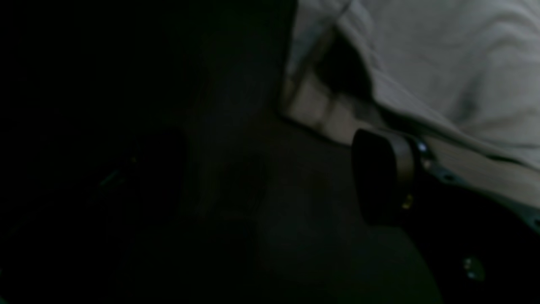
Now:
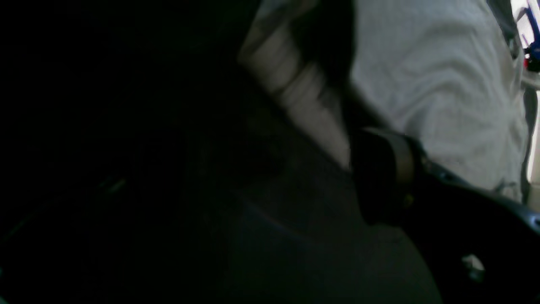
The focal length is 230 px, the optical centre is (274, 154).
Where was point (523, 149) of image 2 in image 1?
out of view
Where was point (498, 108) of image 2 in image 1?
out of view
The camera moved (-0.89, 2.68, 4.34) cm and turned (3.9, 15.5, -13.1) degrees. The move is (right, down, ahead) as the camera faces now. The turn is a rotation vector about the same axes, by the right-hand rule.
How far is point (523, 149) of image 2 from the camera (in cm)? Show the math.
In image 1: out of view, so can't triangulate
Estimated depth ≈ 51.3 cm
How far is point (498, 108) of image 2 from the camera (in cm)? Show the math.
In image 1: out of view, so can't triangulate
Estimated depth ≈ 39.9 cm
